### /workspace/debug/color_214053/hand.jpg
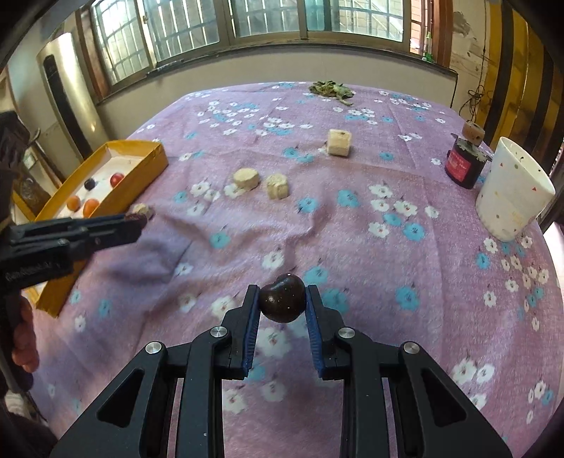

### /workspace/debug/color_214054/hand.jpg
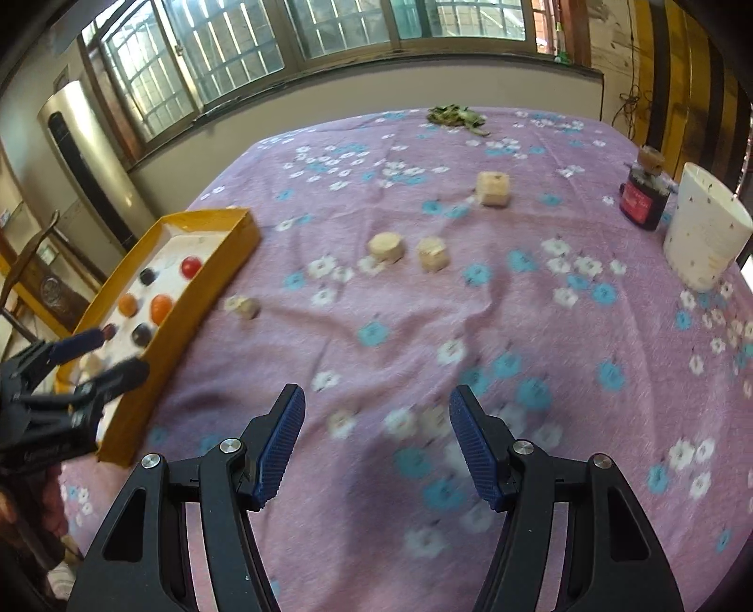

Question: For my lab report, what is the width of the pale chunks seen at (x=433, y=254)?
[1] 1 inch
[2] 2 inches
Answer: [1] 1 inch

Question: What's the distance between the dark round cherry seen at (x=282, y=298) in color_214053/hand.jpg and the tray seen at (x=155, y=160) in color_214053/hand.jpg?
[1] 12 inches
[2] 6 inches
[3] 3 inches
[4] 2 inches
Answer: [1] 12 inches

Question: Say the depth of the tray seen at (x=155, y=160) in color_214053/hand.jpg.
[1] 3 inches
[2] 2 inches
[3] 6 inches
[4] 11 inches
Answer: [4] 11 inches

